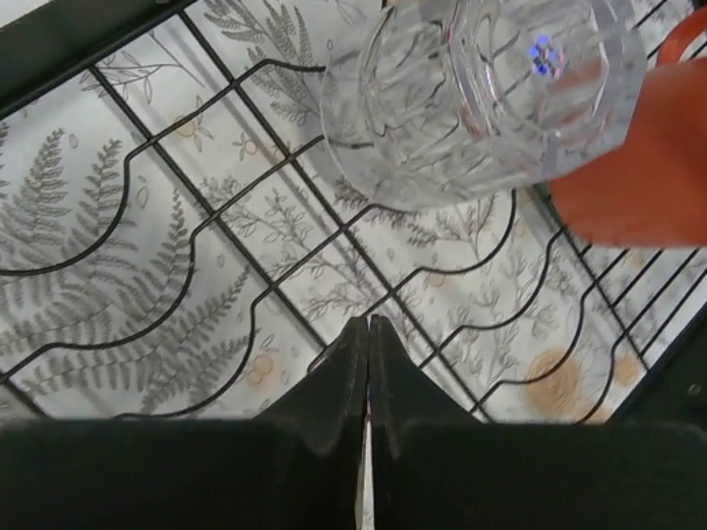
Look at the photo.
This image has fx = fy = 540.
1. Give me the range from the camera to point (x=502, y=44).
14.4 cm
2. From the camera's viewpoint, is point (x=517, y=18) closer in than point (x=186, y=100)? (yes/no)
yes
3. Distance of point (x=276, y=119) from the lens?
23.4 cm
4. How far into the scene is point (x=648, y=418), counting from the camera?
26.9 cm
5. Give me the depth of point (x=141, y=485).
3.2 cm
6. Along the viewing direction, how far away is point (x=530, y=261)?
28.5 cm
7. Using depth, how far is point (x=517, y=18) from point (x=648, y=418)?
22.0 cm
